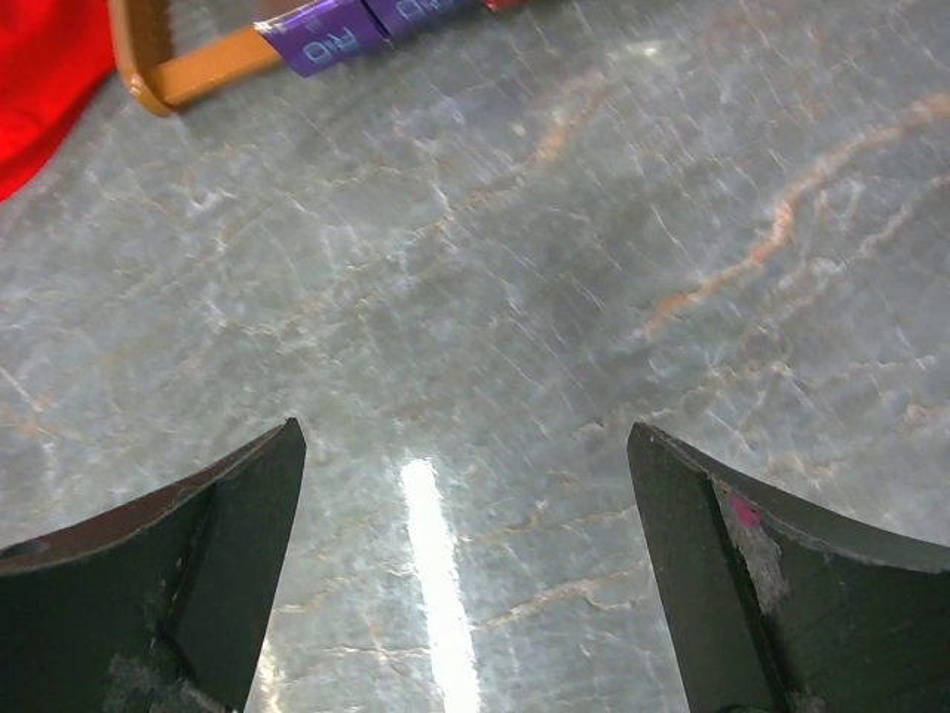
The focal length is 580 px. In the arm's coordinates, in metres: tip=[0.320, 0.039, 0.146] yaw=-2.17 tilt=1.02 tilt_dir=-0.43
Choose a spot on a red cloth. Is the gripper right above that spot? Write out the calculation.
Red cloth: pixel (54, 40)
Where the gripper would land: (545, 436)
Offset right in the image ≈ -0.299 m
Offset up in the image ≈ 0.250 m
Image right, in the arm's axes = (cos(yaw), sin(yaw)) = (cos(-2.17), sin(-2.17)) = (-0.564, -0.826)
Image up, in the arm's axes = (-sin(yaw), cos(yaw)) = (0.826, -0.564)
Move = offset right × image right + offset up × image up = -0.299 × (-0.564, -0.826) + 0.250 × (0.826, -0.564) = (0.375, 0.106) m
Goal = tip + move = (0.320, 0.039) + (0.375, 0.106) = (0.695, 0.145) m
Distance to move = √(0.375² + 0.106²) = 0.390 m
Lined up (within 0.02 m)? 0.390 ≥ 0.02, so no
